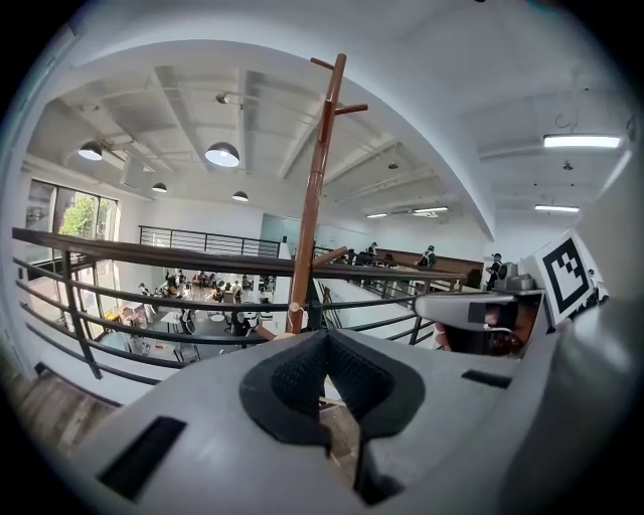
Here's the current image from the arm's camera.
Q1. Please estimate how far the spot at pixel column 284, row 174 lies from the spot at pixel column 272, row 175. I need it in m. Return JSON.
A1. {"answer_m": 0.5}

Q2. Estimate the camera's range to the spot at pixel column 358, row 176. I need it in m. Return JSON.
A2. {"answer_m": 4.8}

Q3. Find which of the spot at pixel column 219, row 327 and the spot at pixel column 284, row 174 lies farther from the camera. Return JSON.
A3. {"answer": "spot at pixel column 284, row 174"}

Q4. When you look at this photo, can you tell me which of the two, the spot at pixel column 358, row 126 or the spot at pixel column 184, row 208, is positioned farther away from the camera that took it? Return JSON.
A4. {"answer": "spot at pixel column 184, row 208"}

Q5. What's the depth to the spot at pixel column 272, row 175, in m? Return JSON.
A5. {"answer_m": 5.3}

